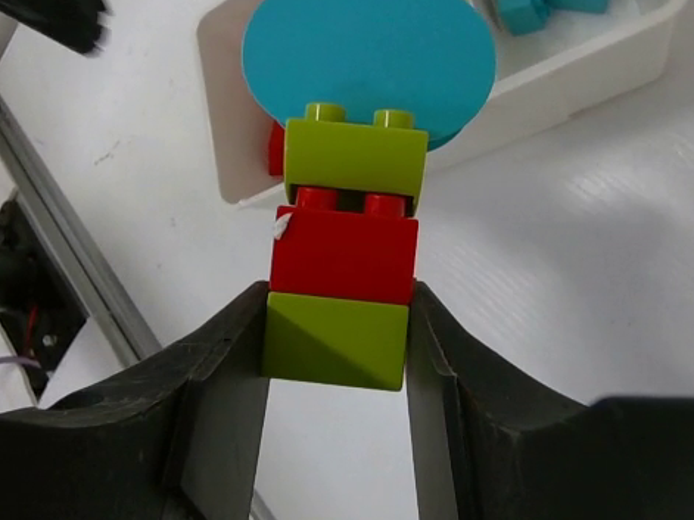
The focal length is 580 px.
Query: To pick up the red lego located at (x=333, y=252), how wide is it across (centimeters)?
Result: 1.9cm wide.
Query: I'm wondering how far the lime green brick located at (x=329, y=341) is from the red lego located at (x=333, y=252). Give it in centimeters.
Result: It's about 1.9cm.
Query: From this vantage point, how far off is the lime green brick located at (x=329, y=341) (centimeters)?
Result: 12.6cm, roughly.
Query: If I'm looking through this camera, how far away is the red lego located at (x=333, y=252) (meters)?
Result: The depth is 0.126m.
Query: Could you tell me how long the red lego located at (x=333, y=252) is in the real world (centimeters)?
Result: I'd put the red lego located at (x=333, y=252) at 3.0cm.
